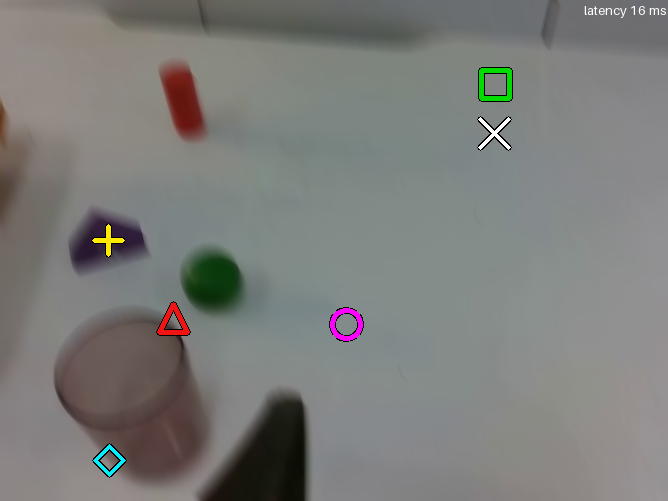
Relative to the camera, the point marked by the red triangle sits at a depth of 19.1 inches.
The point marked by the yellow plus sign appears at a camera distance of 20.9 inches.
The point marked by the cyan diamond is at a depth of 16.0 inches.
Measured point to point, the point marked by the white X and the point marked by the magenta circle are 10.9 inches apart.
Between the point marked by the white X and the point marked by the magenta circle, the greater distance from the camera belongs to the point marked by the white X.
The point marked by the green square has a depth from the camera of 27.1 inches.
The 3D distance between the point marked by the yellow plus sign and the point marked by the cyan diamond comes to 7.8 inches.
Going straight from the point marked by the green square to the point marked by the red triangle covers 16.9 inches.
